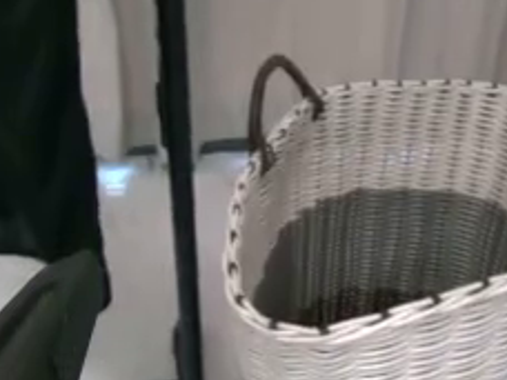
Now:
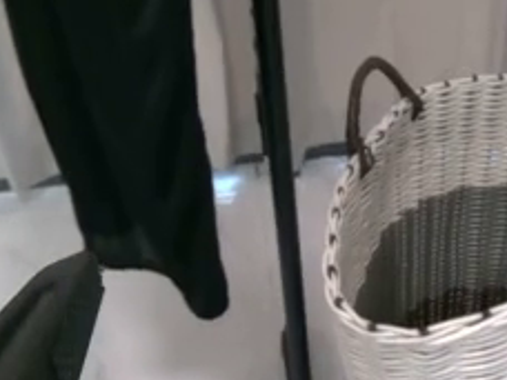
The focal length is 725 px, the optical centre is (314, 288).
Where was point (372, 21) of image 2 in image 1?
[272, 20]
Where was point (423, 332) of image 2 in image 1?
[323, 331]
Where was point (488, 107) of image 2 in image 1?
[386, 112]
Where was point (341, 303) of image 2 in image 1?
[241, 300]
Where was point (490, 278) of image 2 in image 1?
[382, 280]
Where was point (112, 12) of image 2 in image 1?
out of view
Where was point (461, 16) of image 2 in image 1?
[359, 21]
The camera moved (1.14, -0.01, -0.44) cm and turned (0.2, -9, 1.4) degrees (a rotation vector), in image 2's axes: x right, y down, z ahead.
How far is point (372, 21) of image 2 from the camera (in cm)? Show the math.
Match in image 1: (272, 20)
Lens distortion: small
Without the rotation = (272, 20) rotated by (-0.2, 9, -1.4) degrees = (380, 22)
Parallax in x = 380 - 372 = 8 px, too small to triangulate
Estimated depth ~ 148.4 cm
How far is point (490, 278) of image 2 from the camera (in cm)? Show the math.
Match in image 1: (382, 280)
Lens distortion: small
Without the rotation = (382, 280) rotated by (-0.2, 9, -1.4) degrees = (499, 279)
Parallax in x = 499 - 490 = 9 px, too small to triangulate
Estimated depth ~ 101.0 cm
